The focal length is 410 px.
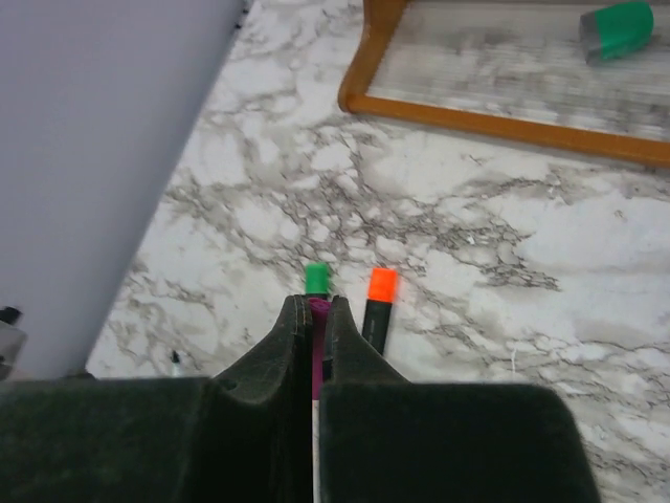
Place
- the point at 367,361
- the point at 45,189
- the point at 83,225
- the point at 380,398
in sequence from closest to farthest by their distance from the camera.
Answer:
the point at 380,398, the point at 367,361, the point at 45,189, the point at 83,225

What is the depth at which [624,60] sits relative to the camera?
39.2 cm

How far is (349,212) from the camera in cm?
47.9

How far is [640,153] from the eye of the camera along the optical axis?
34.6cm

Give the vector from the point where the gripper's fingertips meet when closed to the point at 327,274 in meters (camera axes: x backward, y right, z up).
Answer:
(-0.310, -0.006, -0.002)

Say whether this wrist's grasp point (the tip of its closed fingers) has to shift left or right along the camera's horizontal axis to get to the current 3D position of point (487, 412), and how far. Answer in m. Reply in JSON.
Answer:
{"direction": "right", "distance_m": 0.018}

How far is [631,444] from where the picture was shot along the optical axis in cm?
31.3

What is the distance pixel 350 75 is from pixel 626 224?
328mm

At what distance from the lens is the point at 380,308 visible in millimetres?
413

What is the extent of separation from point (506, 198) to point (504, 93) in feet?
0.392

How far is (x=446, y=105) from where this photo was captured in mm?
455

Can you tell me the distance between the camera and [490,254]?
1.304 feet

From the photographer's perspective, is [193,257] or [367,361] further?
[193,257]

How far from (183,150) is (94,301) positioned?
0.280m

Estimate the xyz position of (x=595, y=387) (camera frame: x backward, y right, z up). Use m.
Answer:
(-0.332, 0.211, -0.109)

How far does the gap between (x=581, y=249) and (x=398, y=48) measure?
328 mm

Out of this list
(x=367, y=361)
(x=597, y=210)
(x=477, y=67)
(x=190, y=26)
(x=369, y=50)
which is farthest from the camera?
(x=190, y=26)

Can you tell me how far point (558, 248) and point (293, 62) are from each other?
1.433 feet

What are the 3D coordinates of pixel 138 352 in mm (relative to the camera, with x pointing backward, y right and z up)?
(-563, -275, -135)

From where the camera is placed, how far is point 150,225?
62.4 cm

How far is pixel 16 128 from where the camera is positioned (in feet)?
1.624

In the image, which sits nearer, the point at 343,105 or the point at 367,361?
the point at 367,361

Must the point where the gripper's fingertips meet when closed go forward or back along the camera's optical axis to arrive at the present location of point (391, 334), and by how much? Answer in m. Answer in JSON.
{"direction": "forward", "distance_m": 0.268}

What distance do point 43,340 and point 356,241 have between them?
48.2 cm

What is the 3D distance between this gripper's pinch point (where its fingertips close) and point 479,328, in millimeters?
276

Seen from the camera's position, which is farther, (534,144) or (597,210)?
(534,144)

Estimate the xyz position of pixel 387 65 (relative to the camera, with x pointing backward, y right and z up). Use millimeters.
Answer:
(-512, 62, 237)
